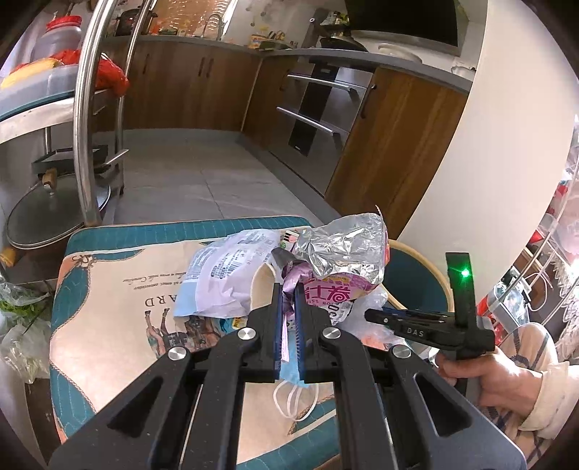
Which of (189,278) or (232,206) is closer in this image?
(189,278)

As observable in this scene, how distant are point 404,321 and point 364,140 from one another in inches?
28.76

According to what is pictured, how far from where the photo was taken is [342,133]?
2.723ft

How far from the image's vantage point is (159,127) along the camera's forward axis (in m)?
1.247

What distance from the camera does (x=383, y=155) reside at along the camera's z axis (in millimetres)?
695

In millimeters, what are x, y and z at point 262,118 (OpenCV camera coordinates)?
(-164, -801, 1340)

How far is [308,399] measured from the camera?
202 millimetres

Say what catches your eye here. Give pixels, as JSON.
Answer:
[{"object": "steel shelf rack", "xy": [87, 119]}]

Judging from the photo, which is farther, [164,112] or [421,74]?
[164,112]

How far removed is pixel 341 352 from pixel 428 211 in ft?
1.882

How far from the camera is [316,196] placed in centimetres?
101.6

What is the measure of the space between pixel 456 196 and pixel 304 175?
0.752 meters

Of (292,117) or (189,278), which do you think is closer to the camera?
(189,278)

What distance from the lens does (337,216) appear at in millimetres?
927

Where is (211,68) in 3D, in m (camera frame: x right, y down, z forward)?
(-0.518, -1.173, 1.148)

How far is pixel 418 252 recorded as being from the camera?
1.640ft

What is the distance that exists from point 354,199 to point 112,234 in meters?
0.794

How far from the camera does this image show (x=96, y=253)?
0.253 m
